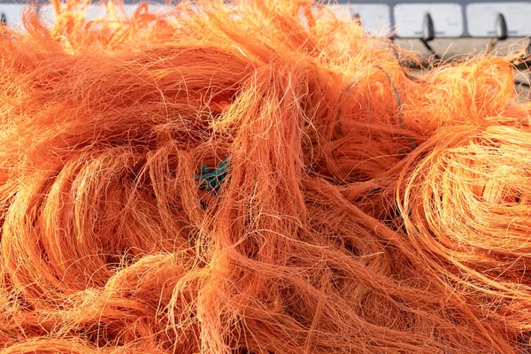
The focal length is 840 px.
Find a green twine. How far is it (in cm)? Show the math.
Position in the image: (213, 176)
Opposite edges: (202, 187), (227, 163)
Size in pixels = sqrt((227 - 202)^2 + (187 - 163)^2) = 35 px
Actual size: about 7.0 cm
Depth = focal length * actual size / size in pixels = 840 * 7.0 / 35 = 168.0 cm
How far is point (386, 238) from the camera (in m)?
1.665
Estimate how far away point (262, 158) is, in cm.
161.1
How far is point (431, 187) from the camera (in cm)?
167.6
